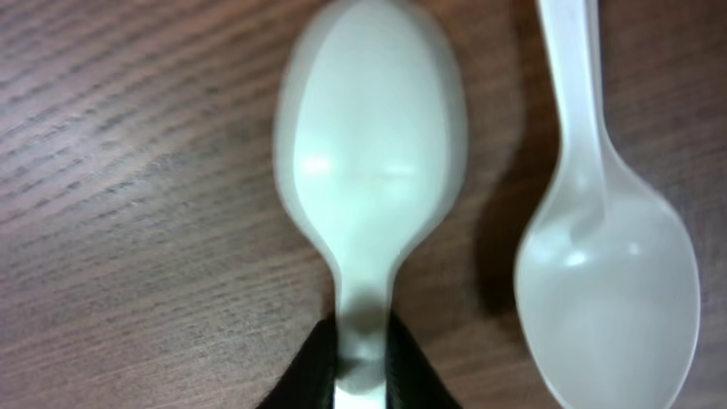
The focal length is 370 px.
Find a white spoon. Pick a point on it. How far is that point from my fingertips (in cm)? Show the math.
Where the fingertips would meet: at (359, 338), depth ~ 9.5 cm
White spoon: at (369, 126), depth ~ 7.5 cm
Ahead = object depth - fingertip depth = 7.5 - 9.5 = -2.0 cm
Right of the fingertips ~ 0.2 cm
Down from the fingertips ~ -5.0 cm
Total distance = sqrt(ahead**2 + right**2 + down**2) = sqrt((-2.0)**2 + 0.2**2 + (-5.0)**2) = 5.4 cm
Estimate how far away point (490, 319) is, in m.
0.093
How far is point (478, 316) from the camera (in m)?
0.093
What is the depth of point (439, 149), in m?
0.076
